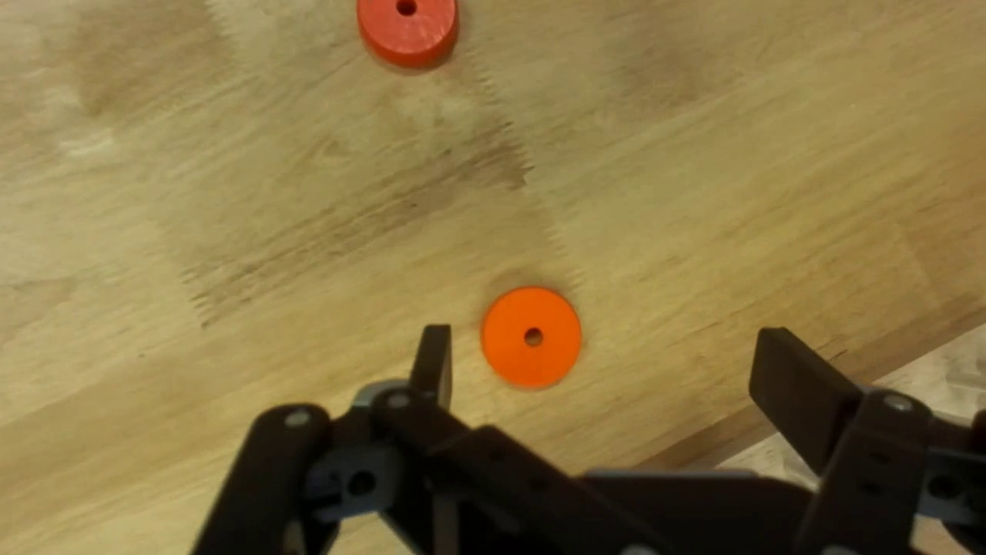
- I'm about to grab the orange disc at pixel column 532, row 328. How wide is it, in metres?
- 0.037 metres
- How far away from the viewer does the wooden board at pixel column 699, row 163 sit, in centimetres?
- 22.2 centimetres
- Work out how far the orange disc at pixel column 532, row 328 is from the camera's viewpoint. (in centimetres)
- 21.1 centimetres
